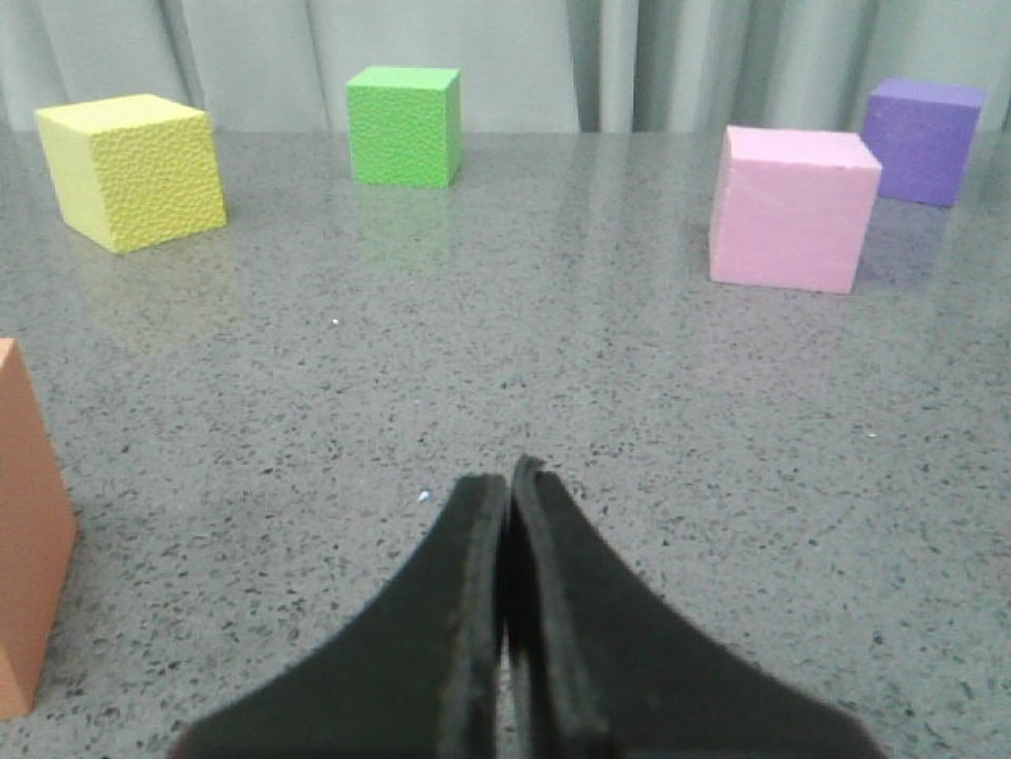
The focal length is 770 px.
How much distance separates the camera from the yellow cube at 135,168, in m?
0.375
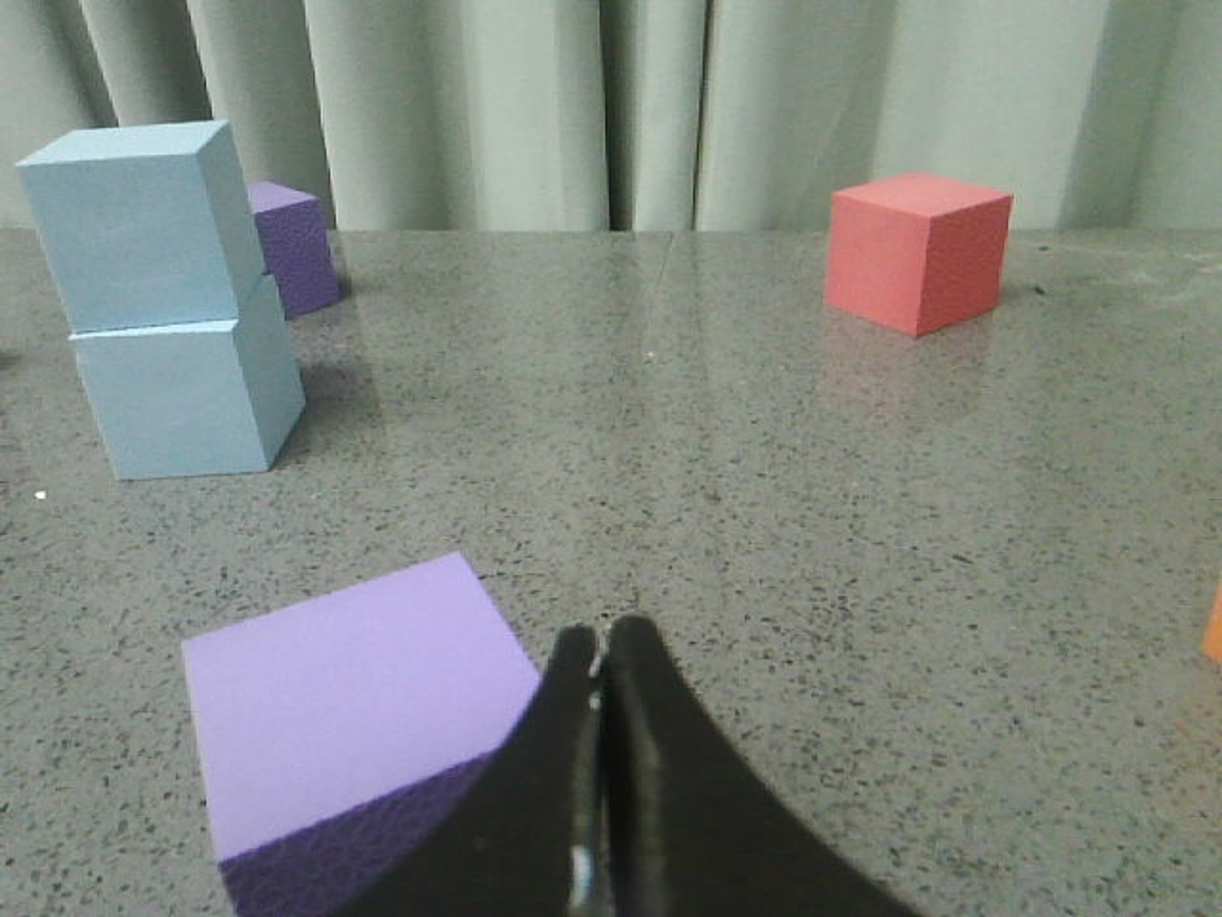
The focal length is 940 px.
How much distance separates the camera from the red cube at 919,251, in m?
0.443
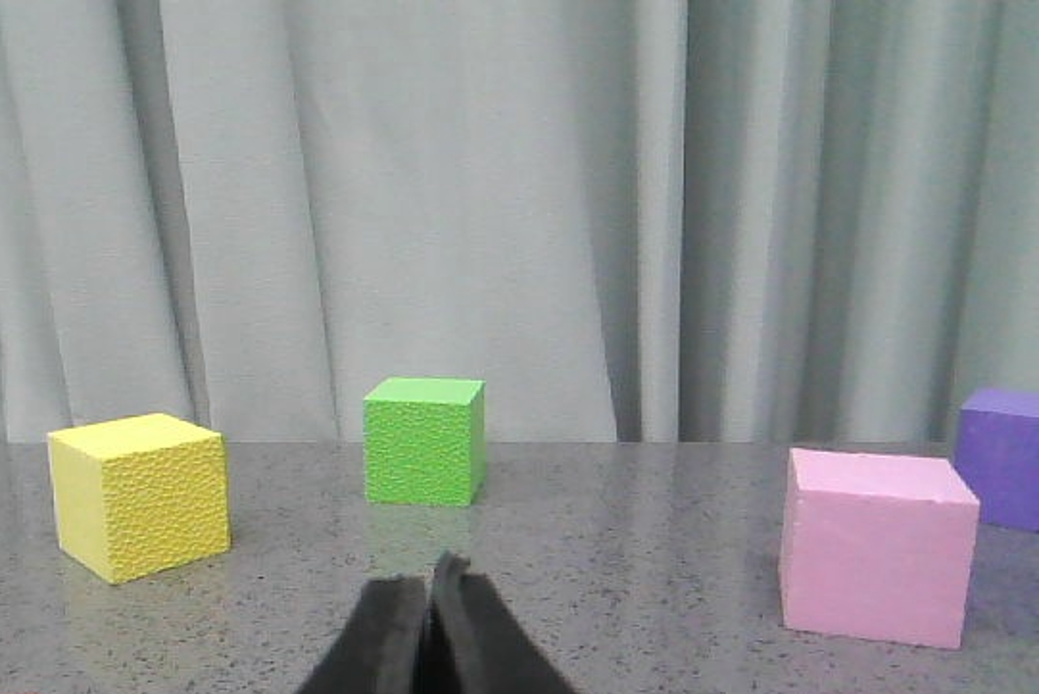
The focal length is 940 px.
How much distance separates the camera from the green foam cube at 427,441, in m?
0.518
